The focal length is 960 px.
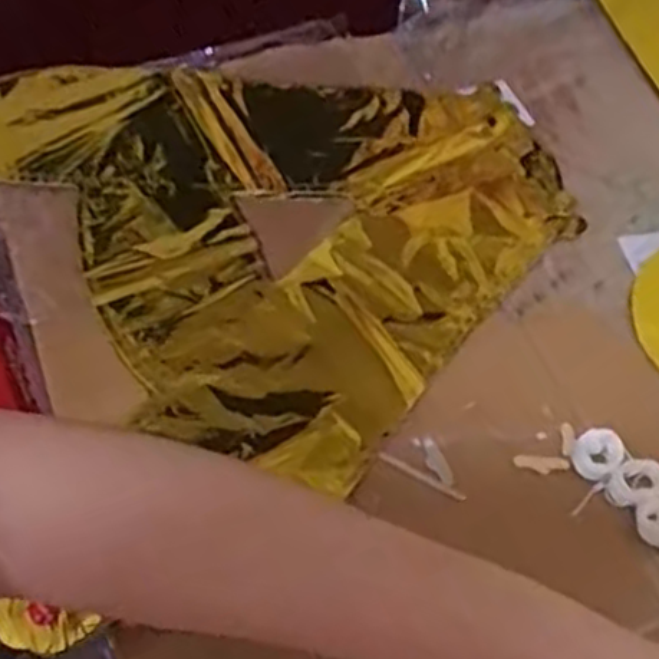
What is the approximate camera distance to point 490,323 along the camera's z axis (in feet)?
1.716

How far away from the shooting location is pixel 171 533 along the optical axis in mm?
306

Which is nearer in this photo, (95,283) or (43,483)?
(43,483)

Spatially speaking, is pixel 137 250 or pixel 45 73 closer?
pixel 137 250

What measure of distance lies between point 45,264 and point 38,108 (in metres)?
0.137

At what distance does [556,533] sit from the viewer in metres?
0.453

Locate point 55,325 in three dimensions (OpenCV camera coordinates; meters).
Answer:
(-0.148, -0.002, 0.524)

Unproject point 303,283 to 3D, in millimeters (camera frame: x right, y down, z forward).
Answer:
(-14, -26, 536)

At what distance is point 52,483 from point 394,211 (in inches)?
12.61

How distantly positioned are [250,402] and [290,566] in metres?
0.187

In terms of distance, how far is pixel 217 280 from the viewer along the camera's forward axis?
1.766ft

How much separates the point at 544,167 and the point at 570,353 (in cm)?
14.2

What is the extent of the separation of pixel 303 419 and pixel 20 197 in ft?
0.750

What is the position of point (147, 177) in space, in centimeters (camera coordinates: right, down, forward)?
(-11.0, -9.2, 58.8)

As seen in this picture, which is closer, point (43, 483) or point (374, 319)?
point (43, 483)

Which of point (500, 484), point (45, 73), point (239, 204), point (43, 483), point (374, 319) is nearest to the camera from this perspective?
point (43, 483)

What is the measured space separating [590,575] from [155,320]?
0.860 ft

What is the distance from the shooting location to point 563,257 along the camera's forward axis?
55.5 centimetres

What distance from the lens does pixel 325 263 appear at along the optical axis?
547 mm

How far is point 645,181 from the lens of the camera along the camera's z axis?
1.985 ft

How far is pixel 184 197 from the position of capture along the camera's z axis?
1.913 ft

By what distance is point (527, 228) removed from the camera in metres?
0.563

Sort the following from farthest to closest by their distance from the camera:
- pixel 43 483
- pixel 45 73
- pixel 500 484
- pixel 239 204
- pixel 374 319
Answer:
pixel 45 73
pixel 239 204
pixel 374 319
pixel 500 484
pixel 43 483
